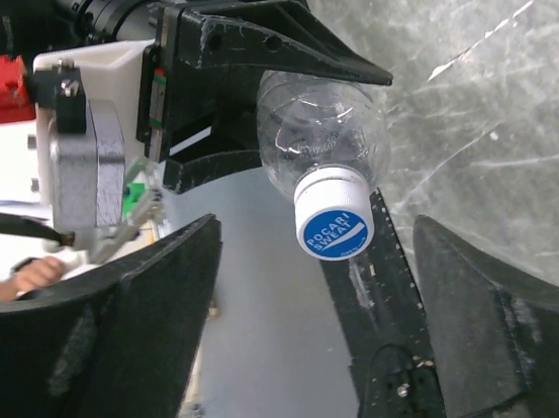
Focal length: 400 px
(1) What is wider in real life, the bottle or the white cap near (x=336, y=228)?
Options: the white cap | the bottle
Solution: the bottle
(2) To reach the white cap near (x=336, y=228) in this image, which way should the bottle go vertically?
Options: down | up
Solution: down
